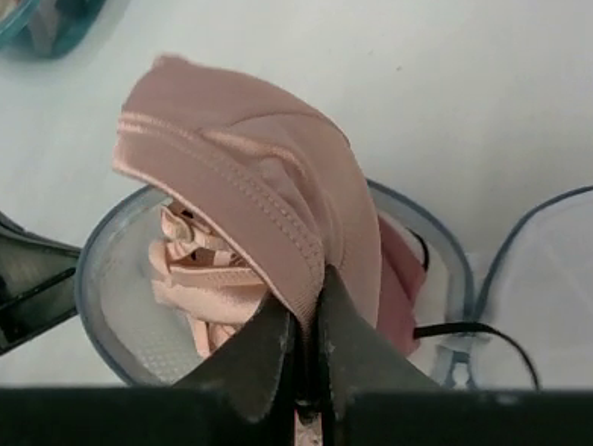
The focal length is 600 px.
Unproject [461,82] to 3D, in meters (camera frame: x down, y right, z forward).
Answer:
(-0.097, 0.114, 0.400)

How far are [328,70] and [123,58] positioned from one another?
237mm

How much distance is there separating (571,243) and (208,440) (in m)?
0.344

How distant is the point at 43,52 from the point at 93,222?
21.3cm

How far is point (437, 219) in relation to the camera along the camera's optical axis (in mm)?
381

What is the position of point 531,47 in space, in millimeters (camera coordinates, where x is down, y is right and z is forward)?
(-116, 156, 382)

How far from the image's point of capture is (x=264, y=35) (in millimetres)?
500

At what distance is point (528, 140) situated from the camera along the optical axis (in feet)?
1.202

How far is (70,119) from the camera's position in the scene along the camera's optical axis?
0.593m

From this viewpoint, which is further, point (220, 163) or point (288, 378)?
point (220, 163)

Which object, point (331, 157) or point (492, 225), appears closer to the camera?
point (331, 157)

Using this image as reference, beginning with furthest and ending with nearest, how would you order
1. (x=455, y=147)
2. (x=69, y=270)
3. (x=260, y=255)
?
(x=455, y=147) > (x=69, y=270) > (x=260, y=255)

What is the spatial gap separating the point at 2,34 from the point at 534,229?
49.8cm

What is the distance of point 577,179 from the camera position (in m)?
0.346

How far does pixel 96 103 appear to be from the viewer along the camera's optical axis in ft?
1.907

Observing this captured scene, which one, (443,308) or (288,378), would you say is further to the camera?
(443,308)

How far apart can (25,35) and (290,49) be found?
0.956ft

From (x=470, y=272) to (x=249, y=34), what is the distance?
288 millimetres

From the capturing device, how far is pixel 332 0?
0.476 metres

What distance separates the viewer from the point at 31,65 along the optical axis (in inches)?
25.80

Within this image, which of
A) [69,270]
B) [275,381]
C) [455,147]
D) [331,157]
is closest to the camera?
[275,381]

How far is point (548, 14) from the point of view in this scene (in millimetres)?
384

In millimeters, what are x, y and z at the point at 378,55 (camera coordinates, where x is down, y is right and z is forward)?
(-126, 62, 439)
